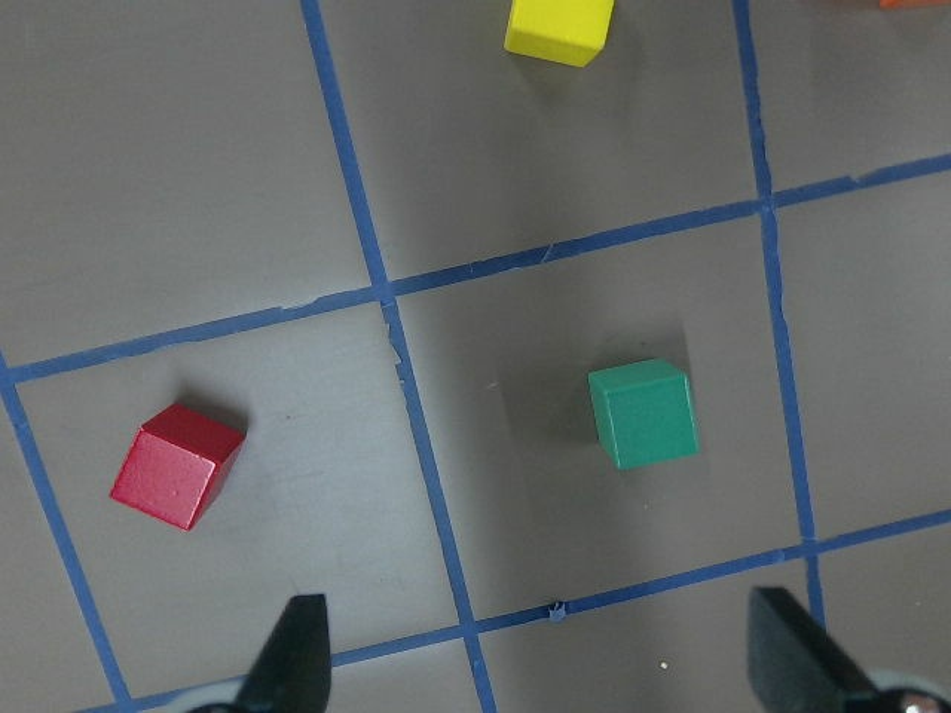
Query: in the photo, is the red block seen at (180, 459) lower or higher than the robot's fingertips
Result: higher
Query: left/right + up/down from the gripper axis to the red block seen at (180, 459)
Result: 18.2 centimetres left and 2.5 centimetres down
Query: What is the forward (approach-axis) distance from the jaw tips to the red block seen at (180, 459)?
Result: 22.4 centimetres
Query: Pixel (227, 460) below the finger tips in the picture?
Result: no
